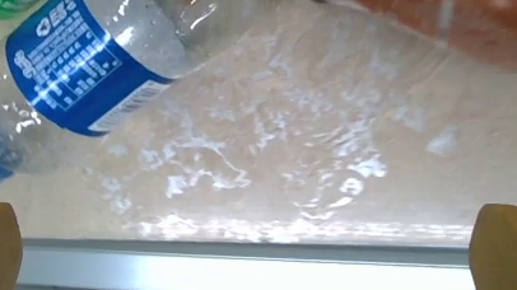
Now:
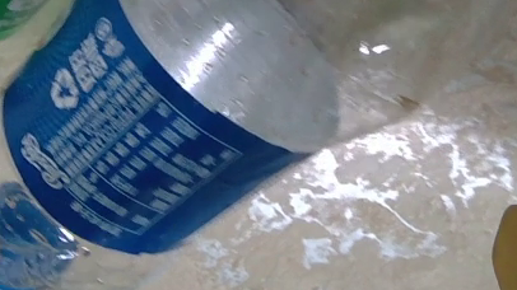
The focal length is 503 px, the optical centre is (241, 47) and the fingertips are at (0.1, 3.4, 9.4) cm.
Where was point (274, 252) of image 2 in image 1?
[149, 186]
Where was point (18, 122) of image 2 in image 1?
[15, 45]
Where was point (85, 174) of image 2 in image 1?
[45, 69]
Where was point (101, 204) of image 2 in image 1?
[49, 87]
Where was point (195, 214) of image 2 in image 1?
[97, 103]
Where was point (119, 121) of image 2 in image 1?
[67, 40]
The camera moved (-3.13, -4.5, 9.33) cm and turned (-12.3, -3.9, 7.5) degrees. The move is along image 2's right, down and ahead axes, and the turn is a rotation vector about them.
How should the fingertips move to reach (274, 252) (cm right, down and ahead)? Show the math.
Match in image 1: (149, 186)
Lens distortion: small
With the camera's turn undone = (149, 186) rotated by (12.3, 3.9, -7.5) degrees = (198, 82)
Parallax in y = 82 - 252 = -170 px
Pixels from centre = 82 - 47 = 35 px
Depth = (focal length * move down - pixels from centre * move ahead) / parallax = (503 * (-4.5) - 35 * 9.33) / (-170) = (-2263.5 - 326.55) / (-170) = -2590.05 / (-170) = 15.2 cm
Right of the camera = (x - centre x) * depth / focal length = (274 - 241) * 15.2 / 503 = 1.0 cm
Down from the camera = (y - centre y) * depth / focal length = (252 - 47) * 15.2 / 503 = 6.2 cm
From the fingertips = (right, down, depth) - fingertips = (1.0, 6.2, 15.2) - (0.1, 3.4, 9.4) = (0.9, 2.8, 5.8) cm
Is that point where the fingertips would close? no
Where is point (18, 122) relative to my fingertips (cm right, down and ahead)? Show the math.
Match in image 1: (15, 45)
Lens distortion: small
With the camera's turn undone = (15, 45) rotated by (12.3, 3.9, -7.5) degrees = (46, -35)
Parallax in y = -35 - 122 = -157 px
Pixels from centre = -35 - 47 = -82 px
Depth = (focal length * move down - pixels from centre * move ahead) / parallax = (503 * (-4.5) - (-82) * 9.33) / (-157) = (-2263.5 - (-765.06)) / (-157) = -1498.44 / (-157) = 9.5 cm
Right of the camera = (x - centre x) * depth / focal length = (18 - 241) * 9.5 / 503 = -4.2 cm
Down from the camera = (y - centre y) * depth / focal length = (122 - 47) * 9.5 / 503 = 1.4 cm
From the fingertips = (right, down, depth) - fingertips = (-4.2, 1.4, 9.5) - (0.1, 3.4, 9.4) = (-4.3, -2.0, 0.1) cm
Is that point where the fingertips would close? maybe
